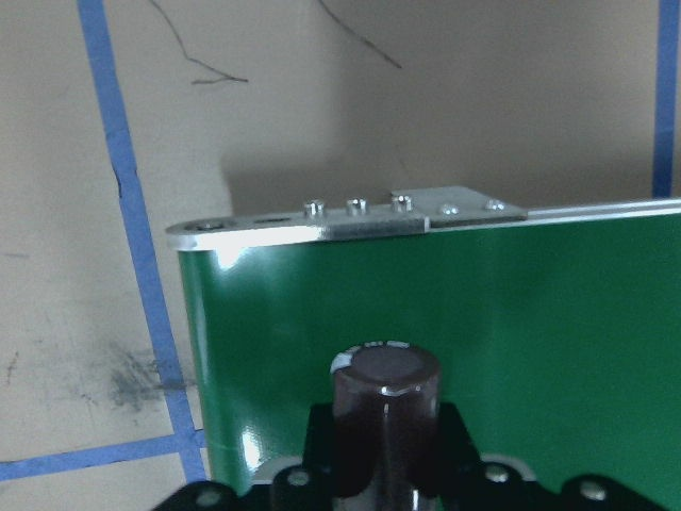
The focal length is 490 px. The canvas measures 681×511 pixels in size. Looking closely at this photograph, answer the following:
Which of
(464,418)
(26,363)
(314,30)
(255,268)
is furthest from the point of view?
(26,363)

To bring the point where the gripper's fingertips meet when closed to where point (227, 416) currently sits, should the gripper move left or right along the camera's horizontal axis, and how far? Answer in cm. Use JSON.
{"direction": "left", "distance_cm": 5.2}

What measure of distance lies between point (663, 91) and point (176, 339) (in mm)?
252

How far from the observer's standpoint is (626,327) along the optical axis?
0.17 m

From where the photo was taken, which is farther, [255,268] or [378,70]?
[378,70]

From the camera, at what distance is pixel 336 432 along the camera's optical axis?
5.33 inches

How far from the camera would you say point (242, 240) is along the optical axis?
0.494 ft

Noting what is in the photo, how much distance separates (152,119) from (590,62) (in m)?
0.19

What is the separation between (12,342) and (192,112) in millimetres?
134

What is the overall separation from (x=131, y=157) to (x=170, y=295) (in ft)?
0.21

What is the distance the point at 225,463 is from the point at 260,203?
107mm

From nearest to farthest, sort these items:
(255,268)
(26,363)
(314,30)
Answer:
(255,268) < (314,30) < (26,363)

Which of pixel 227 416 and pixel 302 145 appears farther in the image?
pixel 302 145

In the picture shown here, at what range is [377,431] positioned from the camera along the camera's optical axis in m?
0.13

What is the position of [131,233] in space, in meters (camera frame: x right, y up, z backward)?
(-0.094, 0.009, -0.217)

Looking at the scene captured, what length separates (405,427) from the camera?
128 millimetres

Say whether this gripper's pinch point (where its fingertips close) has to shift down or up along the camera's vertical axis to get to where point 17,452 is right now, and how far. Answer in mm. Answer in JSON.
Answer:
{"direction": "down", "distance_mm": 37}

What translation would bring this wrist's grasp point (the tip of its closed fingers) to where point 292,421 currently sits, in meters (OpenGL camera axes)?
(-0.030, 0.001, -0.009)

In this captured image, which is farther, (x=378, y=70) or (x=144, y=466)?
(x=144, y=466)

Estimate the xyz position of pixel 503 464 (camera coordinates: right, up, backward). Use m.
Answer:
(0.037, -0.049, -0.115)

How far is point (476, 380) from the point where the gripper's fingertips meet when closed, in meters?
0.04

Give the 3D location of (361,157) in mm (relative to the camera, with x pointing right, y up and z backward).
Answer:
(7, 43, -218)

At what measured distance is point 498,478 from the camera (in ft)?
0.36

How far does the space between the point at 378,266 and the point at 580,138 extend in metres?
0.13

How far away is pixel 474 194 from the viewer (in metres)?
0.21

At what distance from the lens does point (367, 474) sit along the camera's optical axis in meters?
0.13

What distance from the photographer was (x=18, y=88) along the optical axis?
0.653ft
